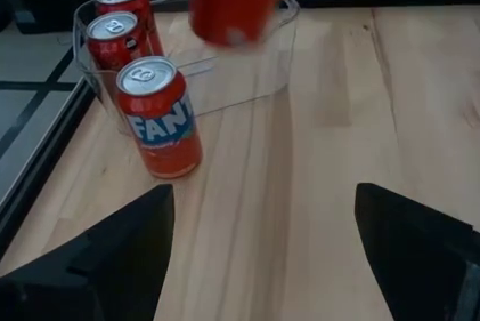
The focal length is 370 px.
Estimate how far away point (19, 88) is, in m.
2.071
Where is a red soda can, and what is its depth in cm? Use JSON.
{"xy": [154, 105], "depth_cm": 32.2}
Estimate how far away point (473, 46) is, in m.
0.497
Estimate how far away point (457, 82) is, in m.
0.454
